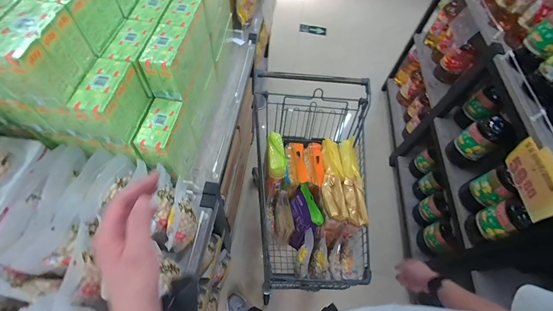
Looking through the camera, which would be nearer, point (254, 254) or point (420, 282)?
point (420, 282)

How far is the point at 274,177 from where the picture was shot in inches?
40.33

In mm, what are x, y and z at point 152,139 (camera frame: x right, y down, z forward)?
(-304, -40, 634)

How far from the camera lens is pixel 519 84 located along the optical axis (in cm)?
106.9

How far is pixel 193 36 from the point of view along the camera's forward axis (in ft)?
2.377

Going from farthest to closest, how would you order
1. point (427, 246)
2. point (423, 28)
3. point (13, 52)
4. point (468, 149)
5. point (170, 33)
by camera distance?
1. point (423, 28)
2. point (427, 246)
3. point (468, 149)
4. point (170, 33)
5. point (13, 52)

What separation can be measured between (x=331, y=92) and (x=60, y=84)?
0.968 metres

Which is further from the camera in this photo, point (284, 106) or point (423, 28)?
point (423, 28)

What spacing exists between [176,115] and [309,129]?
26.33 inches

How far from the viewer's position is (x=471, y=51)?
1.545 m

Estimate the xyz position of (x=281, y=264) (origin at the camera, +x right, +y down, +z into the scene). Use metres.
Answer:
(0.022, 0.468, 1.113)

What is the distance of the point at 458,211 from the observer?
1.308m

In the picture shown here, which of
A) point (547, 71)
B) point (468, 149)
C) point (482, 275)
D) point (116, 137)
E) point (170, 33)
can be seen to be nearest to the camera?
point (116, 137)

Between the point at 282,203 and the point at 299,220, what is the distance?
0.329 feet

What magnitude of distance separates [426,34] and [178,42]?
2.090 m

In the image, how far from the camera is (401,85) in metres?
2.297

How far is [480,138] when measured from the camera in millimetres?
1226

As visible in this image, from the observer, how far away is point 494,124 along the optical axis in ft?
3.885

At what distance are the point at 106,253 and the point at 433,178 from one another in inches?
70.36

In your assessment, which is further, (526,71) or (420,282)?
(526,71)

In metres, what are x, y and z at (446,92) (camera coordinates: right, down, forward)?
(1.145, -0.424, 1.749)

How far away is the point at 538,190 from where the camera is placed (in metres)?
0.863

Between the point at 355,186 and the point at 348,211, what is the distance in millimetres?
122
